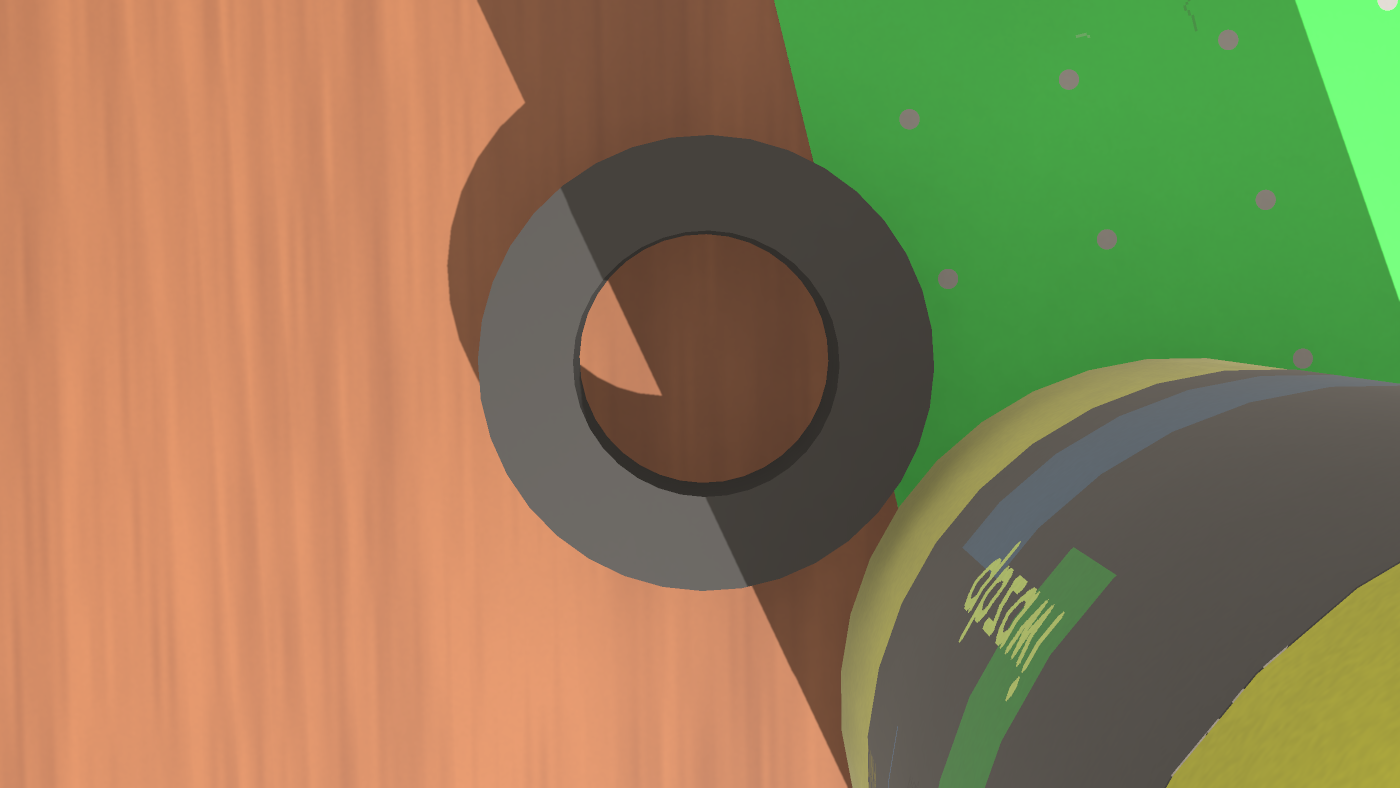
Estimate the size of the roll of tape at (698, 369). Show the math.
Physical span ≈ 5.4 cm
Edge pixels: (545, 523), (866, 202)
Span in the image = √((866 - 545)² + (523 - 202)²) = 454 px
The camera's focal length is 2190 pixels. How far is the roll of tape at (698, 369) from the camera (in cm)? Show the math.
Depth = focal length × physical span / span in the image = 2190 × 5.4 / 454 = 26.0 cm
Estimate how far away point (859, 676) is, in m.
0.262
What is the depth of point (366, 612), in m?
0.283
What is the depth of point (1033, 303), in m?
0.282
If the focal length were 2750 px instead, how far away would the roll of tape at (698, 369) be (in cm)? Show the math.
Depth = focal length × physical span / span in the image = 2750 × 5.4 / 454 = 32.7 cm
